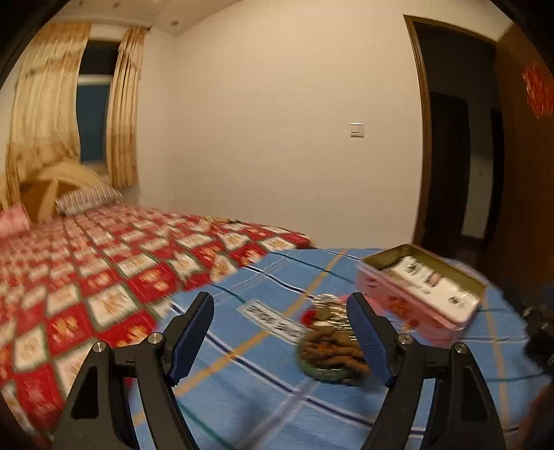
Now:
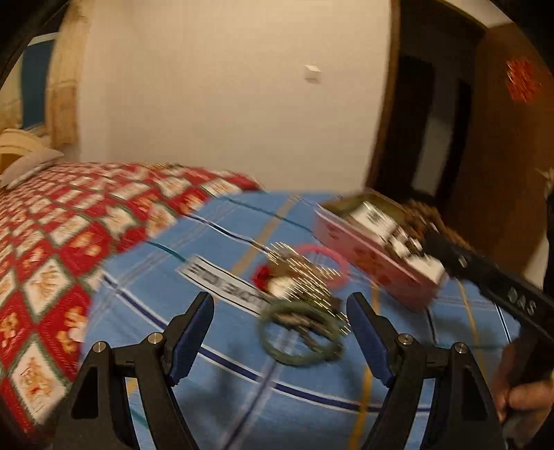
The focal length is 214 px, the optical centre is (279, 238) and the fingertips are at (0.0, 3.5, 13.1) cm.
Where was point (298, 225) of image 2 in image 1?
[341, 278]
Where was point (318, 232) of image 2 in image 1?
[358, 283]
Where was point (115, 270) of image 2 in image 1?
[182, 303]
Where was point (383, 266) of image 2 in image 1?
[413, 311]
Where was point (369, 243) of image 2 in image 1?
[400, 291]
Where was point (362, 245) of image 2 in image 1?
[394, 292]
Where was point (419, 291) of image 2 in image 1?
[446, 333]
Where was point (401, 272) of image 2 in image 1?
[427, 315]
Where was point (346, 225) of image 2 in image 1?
[381, 276]
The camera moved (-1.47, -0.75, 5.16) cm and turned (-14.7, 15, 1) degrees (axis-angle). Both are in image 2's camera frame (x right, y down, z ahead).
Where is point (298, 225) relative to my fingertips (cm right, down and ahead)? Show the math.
In image 1: (341, 278)
Lens distortion: too large to triangulate
Depth ≈ 32.4 cm
Right of the camera = (x - centre x) * depth / focal length = (298 - 279) * 32.4 / 214 = 2.9 cm
Down from the camera = (y - centre y) * depth / focal length = (225 - 238) * 32.4 / 214 = -2.0 cm
Offset = (right, down, depth) - fingertips = (2.9, -2.0, 32.4) - (0.0, 3.5, 13.1) = (2.9, -5.5, 19.3) cm
Would closing now pinch that exact spot? no
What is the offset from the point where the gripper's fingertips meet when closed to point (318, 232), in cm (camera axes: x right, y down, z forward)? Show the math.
In image 1: (358, 283)
Lens distortion: too large to triangulate
Depth ≈ 29.9 cm
Right of the camera ≈ 5.6 cm
Down from the camera ≈ -0.8 cm
Offset = (right, down, depth) - fingertips = (5.6, -0.8, 29.9) - (0.0, 3.5, 13.1) = (5.6, -4.3, 16.8) cm
Would closing now pinch that exact spot? no
